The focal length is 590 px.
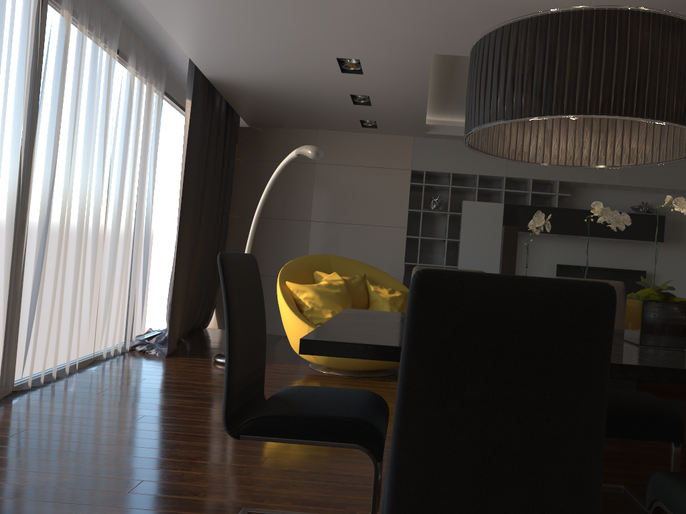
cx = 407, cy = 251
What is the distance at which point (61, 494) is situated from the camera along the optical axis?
2.23 meters

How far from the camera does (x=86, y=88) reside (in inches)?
162

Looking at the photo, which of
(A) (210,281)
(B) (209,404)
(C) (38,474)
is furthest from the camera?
(A) (210,281)

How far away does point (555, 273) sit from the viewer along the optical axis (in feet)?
24.2

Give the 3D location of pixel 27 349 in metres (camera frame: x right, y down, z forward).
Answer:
(-2.31, 0.60, 3.58)

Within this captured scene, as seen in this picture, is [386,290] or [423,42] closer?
[423,42]

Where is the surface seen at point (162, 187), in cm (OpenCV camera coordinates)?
(-252, -65, 605)

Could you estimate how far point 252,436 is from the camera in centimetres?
180

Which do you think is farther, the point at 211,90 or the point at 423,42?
the point at 211,90

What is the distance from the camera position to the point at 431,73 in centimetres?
527

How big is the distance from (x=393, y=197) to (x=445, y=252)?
2.97 ft

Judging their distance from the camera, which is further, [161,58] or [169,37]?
[161,58]

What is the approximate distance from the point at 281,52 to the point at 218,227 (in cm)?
280

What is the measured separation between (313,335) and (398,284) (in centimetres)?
433

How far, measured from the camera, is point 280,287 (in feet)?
16.3

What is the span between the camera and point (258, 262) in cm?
714

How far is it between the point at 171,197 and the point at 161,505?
4.72 metres

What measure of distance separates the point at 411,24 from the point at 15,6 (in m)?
2.23

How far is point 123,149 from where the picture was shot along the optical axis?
4753 mm

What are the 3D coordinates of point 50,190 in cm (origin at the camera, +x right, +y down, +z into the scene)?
(-221, -38, 365)

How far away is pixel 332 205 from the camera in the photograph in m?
7.05

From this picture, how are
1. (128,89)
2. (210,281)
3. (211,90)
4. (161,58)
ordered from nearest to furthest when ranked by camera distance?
(128,89) → (161,58) → (211,90) → (210,281)

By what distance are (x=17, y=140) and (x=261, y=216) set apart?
391cm
